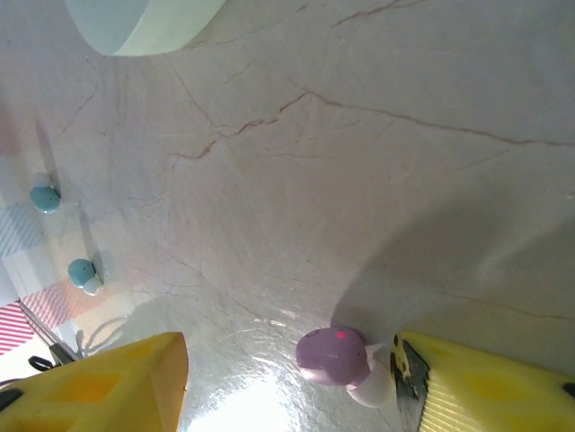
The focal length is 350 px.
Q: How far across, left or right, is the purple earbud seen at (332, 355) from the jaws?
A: Right by 0.012 m.
